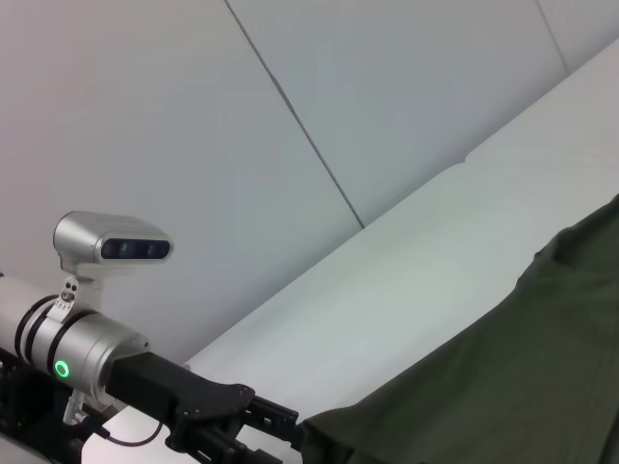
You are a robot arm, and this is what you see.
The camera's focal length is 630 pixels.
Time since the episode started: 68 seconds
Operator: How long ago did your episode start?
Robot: 68 seconds ago
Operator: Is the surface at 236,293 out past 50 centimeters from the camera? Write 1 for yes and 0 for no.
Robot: 1
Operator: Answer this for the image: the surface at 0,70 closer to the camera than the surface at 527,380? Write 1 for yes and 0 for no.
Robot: 0
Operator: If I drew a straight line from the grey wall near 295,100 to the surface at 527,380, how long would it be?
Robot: About 52.9 centimeters.
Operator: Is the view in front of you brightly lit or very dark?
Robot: Brightly lit
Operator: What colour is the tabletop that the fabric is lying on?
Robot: White
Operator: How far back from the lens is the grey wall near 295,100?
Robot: About 82.9 centimeters from the camera.
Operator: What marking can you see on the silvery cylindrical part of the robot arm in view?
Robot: It has a glowing green ring on it, along with dark bands around the cylinder.
